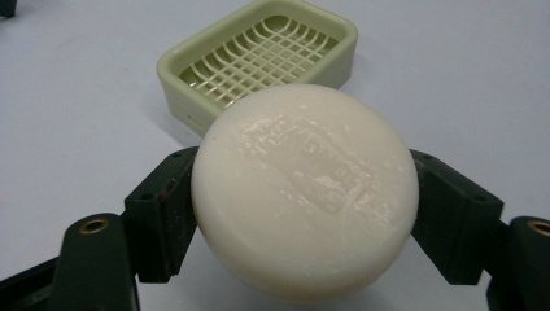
required jaw opening for the soap bar: 5.8 cm.
farther item, the pale green slatted soap dish vs the soap bar: The pale green slatted soap dish.
